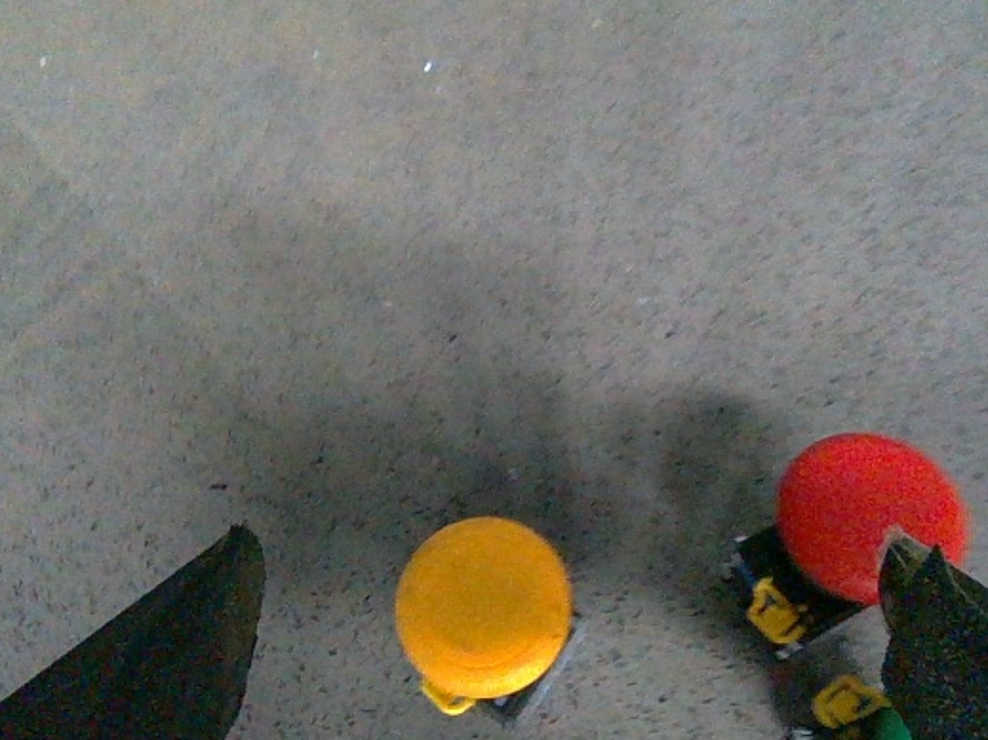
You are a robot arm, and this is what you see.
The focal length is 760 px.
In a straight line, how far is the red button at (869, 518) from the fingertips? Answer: Approx. 97 mm.
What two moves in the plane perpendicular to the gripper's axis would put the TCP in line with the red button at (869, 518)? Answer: Right: 73 mm; down: 36 mm.
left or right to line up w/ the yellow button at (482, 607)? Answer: Left.
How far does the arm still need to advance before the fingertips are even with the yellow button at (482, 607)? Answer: Approx. 33 mm.
